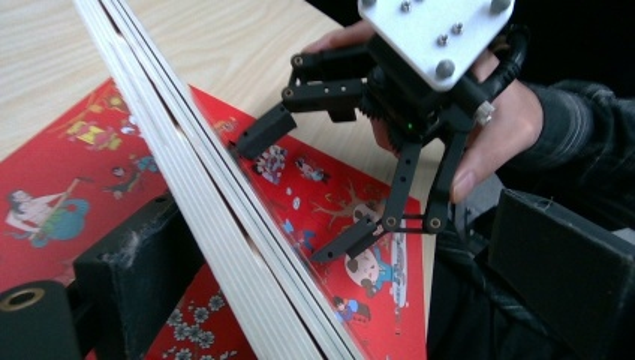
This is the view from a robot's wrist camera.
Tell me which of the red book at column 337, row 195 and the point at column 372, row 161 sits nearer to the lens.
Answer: red book at column 337, row 195
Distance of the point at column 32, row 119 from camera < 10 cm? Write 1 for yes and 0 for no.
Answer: 0
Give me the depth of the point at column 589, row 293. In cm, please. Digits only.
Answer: 6.4
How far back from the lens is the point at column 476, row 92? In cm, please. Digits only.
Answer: 15.1
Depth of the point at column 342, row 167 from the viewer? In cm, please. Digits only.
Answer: 25.8
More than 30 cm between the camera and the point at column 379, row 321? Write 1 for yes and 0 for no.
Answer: 0
